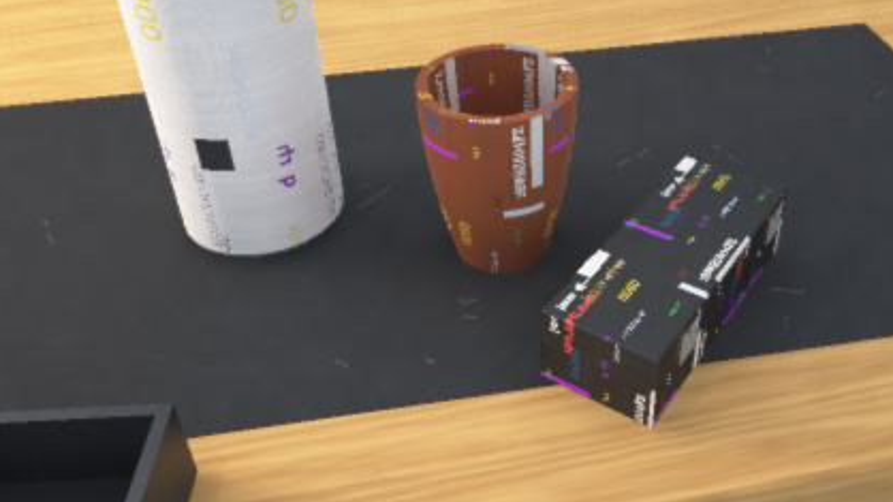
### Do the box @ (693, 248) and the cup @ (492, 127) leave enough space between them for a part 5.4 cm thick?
No.

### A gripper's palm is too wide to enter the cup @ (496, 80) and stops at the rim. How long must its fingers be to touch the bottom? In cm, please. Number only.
7.0

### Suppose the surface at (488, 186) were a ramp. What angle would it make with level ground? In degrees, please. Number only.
83

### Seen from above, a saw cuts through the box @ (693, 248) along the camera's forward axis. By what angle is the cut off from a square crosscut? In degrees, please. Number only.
52

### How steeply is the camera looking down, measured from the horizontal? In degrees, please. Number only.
39

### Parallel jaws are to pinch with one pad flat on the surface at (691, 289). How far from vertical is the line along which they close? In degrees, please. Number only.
1

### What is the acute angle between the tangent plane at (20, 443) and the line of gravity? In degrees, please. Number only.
0

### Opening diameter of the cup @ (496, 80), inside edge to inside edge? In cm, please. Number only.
5.0

